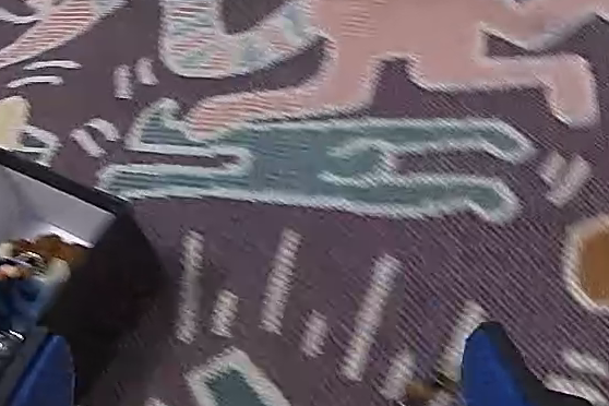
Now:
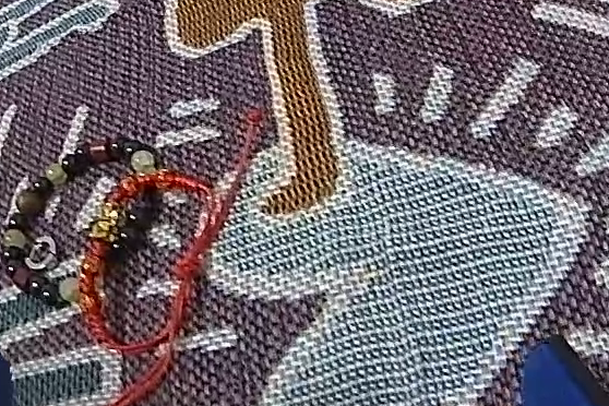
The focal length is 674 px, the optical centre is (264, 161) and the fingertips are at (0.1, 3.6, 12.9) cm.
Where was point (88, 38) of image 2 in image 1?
[484, 226]
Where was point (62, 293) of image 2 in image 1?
out of view
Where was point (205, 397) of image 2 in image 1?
out of view
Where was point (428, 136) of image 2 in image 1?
out of view
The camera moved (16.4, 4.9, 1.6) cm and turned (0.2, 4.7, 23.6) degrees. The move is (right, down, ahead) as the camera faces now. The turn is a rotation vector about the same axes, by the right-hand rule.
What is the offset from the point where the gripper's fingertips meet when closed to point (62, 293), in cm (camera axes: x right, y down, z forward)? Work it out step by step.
Same point in image 1: out of view, so can't triangulate
Estimated depth ≈ 21.1 cm
Right of the camera ≈ -6.6 cm
Down from the camera ≈ 4.3 cm
Offset = (right, down, depth) - fingertips = (-6.6, 4.3, 21.1) - (0.1, 3.6, 12.9) = (-6.7, 0.7, 8.2) cm
Is that point where the fingertips would close? no
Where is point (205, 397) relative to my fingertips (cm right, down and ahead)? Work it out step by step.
Same point in image 1: out of view, so can't triangulate
Estimated depth ≈ 17.7 cm
Right of the camera ≈ -1.6 cm
Down from the camera ≈ 6.5 cm
Offset = (right, down, depth) - fingertips = (-1.6, 6.5, 17.7) - (0.1, 3.6, 12.9) = (-1.7, 2.9, 4.8) cm
Is that point where the fingertips would close? no
